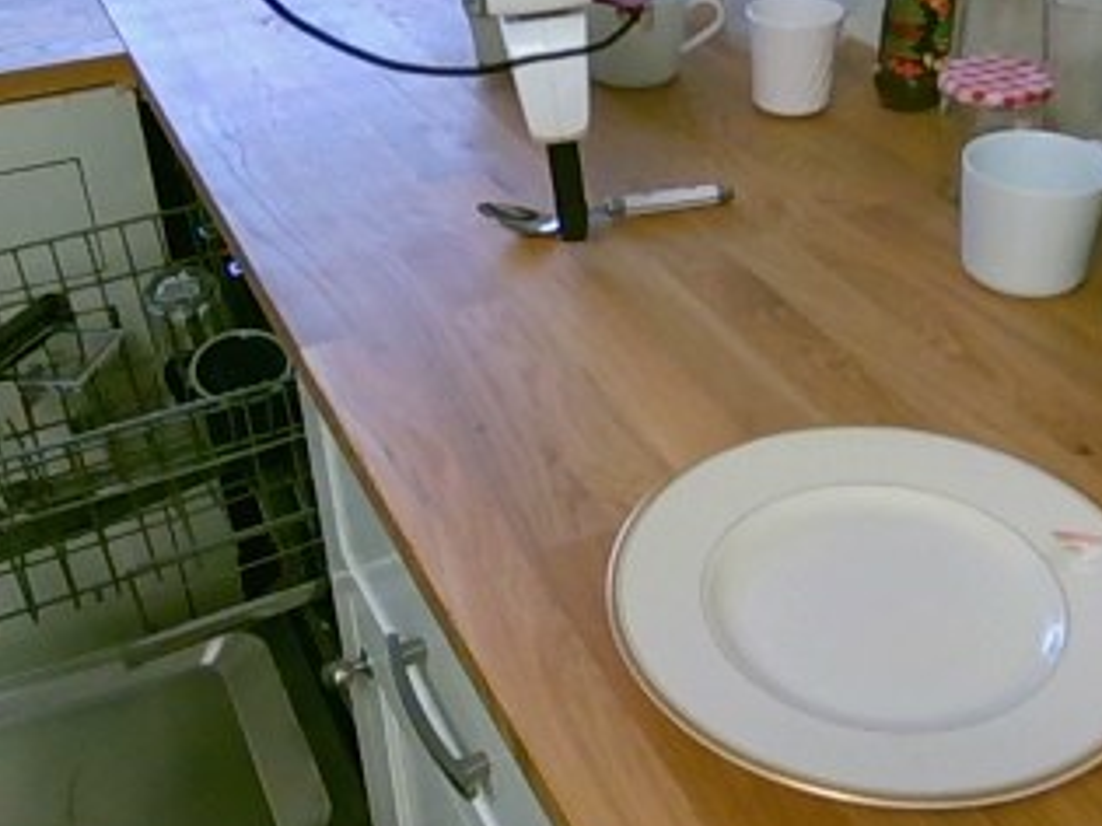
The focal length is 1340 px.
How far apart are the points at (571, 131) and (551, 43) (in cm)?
5.5
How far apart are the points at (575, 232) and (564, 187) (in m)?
0.039
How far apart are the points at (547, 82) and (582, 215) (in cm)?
12.6
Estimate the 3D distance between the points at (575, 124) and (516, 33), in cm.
6.5
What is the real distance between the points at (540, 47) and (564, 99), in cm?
3.5
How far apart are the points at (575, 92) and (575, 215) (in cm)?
11.8
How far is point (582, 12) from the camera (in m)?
0.809
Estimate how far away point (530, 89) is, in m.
0.810
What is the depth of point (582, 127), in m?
0.827
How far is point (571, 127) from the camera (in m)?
0.825
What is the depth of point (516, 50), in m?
0.802
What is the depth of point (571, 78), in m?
0.810
